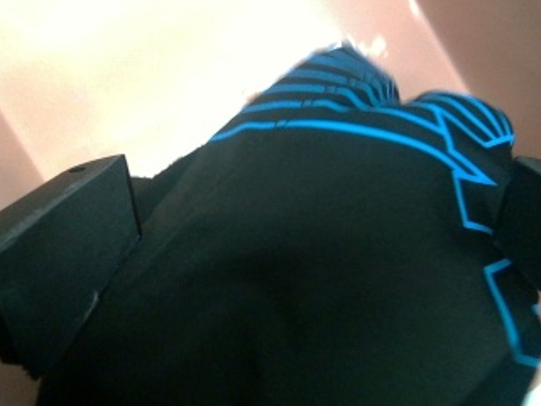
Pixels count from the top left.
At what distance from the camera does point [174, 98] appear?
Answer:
152 millimetres
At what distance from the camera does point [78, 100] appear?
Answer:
148 millimetres
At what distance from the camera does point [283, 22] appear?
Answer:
157 millimetres
